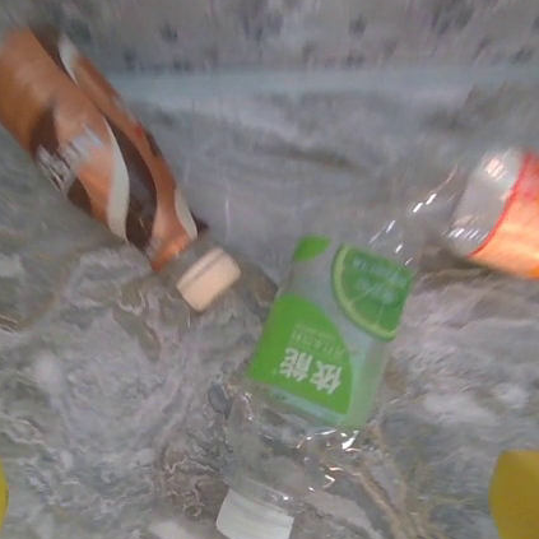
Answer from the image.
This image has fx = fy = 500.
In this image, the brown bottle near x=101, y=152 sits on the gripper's left.
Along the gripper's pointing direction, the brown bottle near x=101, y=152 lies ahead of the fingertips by 6.9 in.
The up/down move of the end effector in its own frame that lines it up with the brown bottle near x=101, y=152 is 1.2 in up.
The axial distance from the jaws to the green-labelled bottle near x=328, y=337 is 4.6 in.
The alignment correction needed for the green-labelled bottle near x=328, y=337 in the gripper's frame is 1.4 in right and 1.5 in down.
